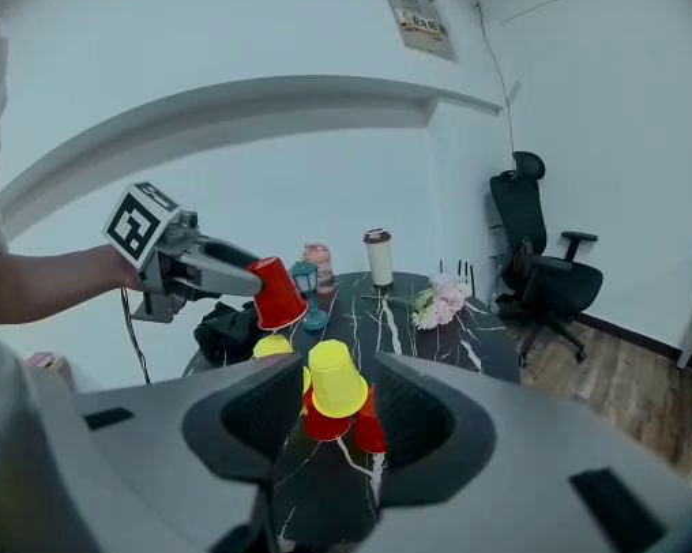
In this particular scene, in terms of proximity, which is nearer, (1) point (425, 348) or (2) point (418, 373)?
(2) point (418, 373)

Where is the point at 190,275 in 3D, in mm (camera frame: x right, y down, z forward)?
(-171, 2, 193)

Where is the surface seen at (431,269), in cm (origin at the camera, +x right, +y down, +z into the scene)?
(50.2, -3.9, 116.7)

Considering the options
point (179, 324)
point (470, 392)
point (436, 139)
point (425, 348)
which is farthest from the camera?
point (436, 139)

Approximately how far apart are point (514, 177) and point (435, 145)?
494 millimetres

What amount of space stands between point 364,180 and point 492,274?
3.709 ft

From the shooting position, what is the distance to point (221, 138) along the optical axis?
57.6 centimetres

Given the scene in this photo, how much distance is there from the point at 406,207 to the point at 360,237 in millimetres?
301

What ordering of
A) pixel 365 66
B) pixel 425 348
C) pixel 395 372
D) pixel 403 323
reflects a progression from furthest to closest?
1. pixel 365 66
2. pixel 403 323
3. pixel 425 348
4. pixel 395 372

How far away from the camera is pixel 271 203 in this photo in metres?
0.72

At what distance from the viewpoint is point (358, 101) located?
2.389 ft

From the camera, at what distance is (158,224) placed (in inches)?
6.05

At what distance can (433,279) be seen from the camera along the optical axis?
505 mm

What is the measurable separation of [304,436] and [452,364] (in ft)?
0.93

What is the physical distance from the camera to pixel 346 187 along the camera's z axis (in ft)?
2.71

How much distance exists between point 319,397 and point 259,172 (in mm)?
750

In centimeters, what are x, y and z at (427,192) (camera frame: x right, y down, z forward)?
(44.0, -44.4, 101.0)

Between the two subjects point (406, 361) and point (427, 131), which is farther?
point (427, 131)

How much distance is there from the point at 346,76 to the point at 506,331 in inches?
36.15

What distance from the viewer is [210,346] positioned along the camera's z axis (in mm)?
477

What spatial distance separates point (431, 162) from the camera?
3.183 feet

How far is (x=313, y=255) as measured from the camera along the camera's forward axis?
0.68 meters

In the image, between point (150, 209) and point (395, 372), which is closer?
point (395, 372)
